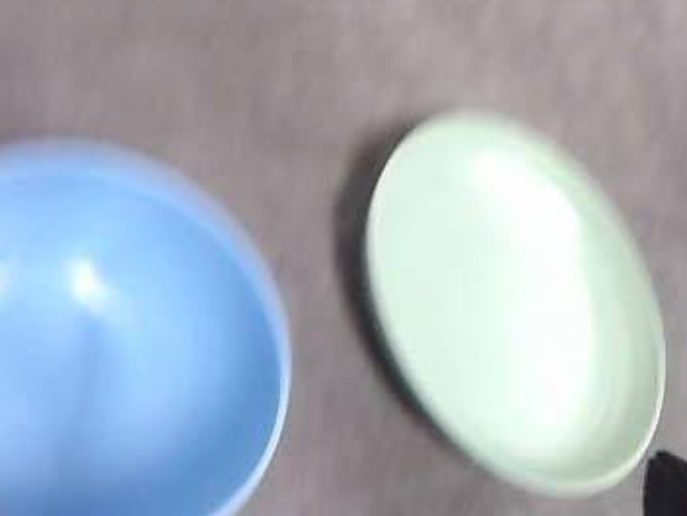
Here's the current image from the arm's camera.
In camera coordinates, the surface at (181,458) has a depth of 0.31 m.
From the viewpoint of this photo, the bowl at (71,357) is 0.33 m away.
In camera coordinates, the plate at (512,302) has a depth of 0.47 m.
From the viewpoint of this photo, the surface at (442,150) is 0.47 m away.
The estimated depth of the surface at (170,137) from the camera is 0.39 m.
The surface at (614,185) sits 0.58 m from the camera.
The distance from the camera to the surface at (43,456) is 0.30 m.
